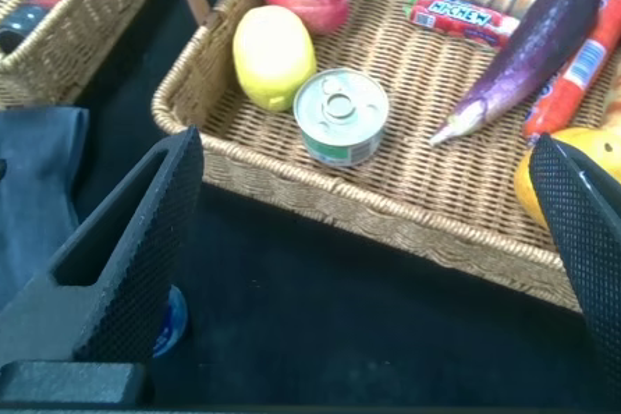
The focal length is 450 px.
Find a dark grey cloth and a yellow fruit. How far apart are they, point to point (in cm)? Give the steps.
Dark grey cloth: at (11, 220), depth ≈ 29.9 cm
Yellow fruit: at (274, 60), depth ≈ 32.6 cm
Gap in the image plane ≈ 20.6 cm
Depth gap = 32.6 − 29.9 = 2.7 cm
Total distance = √(gap in the image plane² + depth gap²) = √(20.6² + 2.7²) = 20.8 cm
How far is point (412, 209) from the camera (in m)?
0.259
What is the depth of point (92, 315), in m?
0.072
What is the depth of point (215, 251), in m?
0.318
